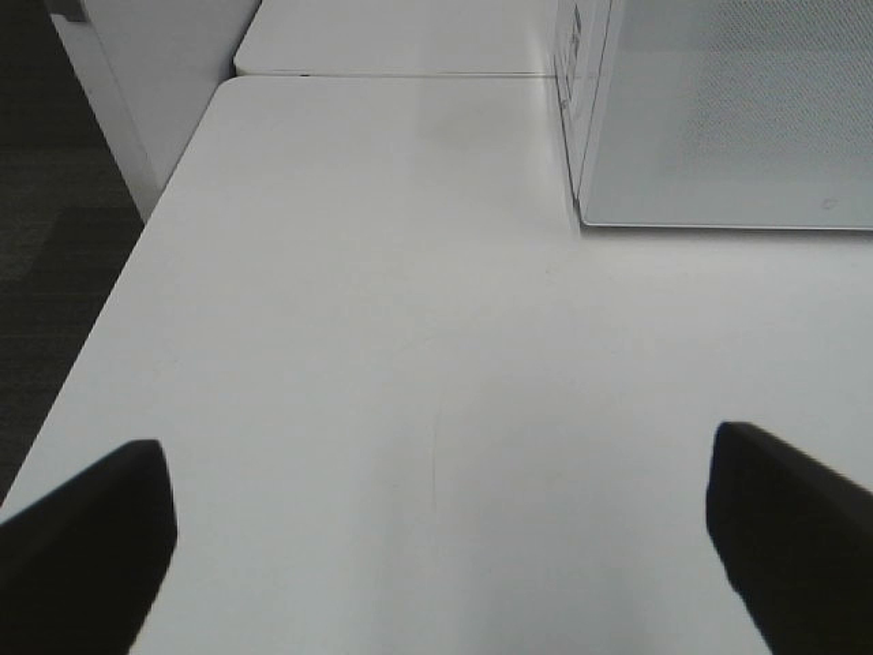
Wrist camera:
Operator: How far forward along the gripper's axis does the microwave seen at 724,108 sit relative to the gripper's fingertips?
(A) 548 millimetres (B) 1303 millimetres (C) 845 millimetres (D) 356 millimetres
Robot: D
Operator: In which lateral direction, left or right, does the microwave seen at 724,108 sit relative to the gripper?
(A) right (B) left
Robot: A
